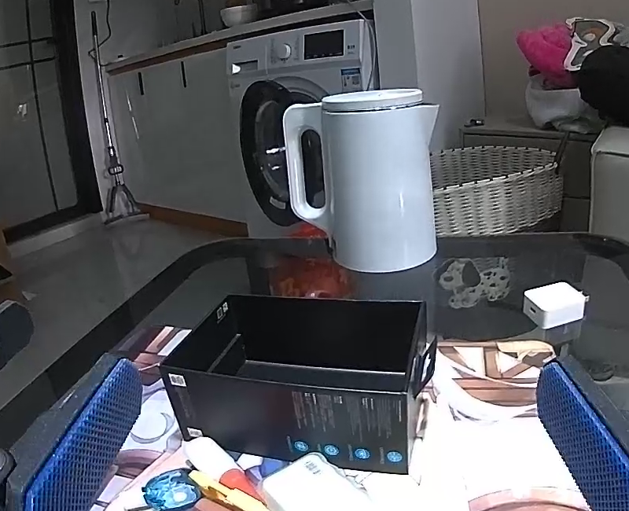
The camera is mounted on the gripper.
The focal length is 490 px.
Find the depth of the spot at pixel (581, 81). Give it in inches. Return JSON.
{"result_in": 39.9}
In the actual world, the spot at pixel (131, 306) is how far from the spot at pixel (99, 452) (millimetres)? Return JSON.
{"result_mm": 549}
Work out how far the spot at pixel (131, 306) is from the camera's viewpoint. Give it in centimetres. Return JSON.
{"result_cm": 60.4}
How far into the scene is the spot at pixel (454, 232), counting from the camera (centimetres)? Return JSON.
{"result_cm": 106.2}
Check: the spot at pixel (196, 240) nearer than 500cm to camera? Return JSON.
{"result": true}
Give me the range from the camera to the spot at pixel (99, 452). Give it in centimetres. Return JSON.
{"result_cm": 9.2}
